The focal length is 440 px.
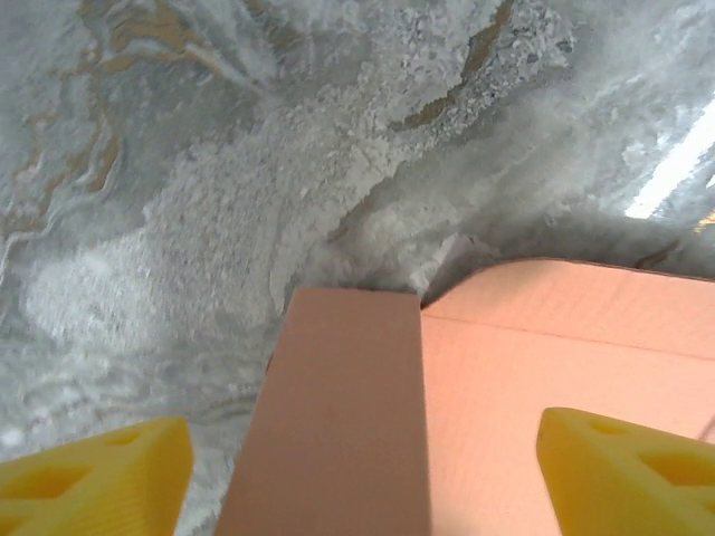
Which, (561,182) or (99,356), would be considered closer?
(561,182)

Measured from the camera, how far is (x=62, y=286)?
180mm

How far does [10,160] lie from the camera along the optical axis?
14.7 cm

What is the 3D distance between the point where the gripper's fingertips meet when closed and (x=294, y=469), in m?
0.016

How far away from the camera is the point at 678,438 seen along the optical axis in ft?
0.244

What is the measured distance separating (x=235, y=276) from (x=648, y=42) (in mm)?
133

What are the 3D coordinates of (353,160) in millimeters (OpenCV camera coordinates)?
(-2, -30, 121)

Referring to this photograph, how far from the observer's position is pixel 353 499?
0.282 ft

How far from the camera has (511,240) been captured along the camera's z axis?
0.124 meters

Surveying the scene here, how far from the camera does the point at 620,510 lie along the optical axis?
66 mm

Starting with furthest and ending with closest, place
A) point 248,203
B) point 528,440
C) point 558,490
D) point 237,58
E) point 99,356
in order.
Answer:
1. point 99,356
2. point 528,440
3. point 248,203
4. point 237,58
5. point 558,490

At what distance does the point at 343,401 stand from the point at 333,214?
56 mm

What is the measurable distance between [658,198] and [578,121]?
0.097ft

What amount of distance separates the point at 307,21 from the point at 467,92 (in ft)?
0.136

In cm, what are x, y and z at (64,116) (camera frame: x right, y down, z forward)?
(-9.0, -4.7, 13.2)

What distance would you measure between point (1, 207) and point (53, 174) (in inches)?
1.33

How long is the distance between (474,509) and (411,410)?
142 mm

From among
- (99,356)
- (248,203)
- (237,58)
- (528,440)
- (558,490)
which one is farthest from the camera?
(99,356)

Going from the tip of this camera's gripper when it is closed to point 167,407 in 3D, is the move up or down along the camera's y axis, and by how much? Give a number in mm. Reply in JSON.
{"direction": "down", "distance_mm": 34}

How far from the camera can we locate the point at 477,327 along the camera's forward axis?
143mm

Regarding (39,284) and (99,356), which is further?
(99,356)

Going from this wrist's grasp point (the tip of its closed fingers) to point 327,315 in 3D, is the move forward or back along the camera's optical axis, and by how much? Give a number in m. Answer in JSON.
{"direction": "forward", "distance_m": 0.037}

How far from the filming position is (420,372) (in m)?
0.111

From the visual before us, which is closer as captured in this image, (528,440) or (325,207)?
(325,207)

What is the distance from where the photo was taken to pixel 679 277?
0.117 meters

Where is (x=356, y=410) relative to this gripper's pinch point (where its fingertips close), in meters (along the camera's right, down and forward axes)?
(-0.002, -0.002, 0.009)

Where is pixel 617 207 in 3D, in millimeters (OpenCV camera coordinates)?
(67, -16, 112)
